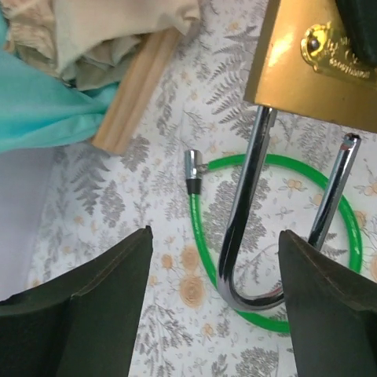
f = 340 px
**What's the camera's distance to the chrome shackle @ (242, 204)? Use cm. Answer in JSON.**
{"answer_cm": 13.3}

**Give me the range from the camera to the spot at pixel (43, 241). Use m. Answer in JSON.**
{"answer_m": 0.646}

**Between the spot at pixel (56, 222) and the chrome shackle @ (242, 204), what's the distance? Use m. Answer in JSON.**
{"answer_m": 0.561}

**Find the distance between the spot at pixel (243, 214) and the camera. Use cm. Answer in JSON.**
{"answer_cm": 13.3}

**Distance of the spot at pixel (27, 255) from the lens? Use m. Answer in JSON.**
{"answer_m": 0.668}

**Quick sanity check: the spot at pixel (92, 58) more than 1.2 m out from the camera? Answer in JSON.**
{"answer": false}

